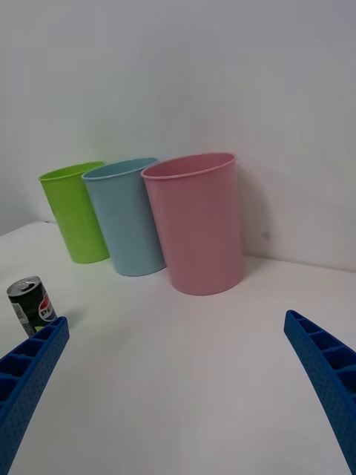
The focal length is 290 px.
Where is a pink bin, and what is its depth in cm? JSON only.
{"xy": [196, 217], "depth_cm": 45.5}
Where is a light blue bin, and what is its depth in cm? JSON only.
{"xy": [120, 200], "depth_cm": 54.8}
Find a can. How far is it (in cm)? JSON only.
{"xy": [30, 300], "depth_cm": 45.4}
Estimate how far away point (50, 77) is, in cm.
74.0
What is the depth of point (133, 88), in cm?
61.1
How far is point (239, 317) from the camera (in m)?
0.456
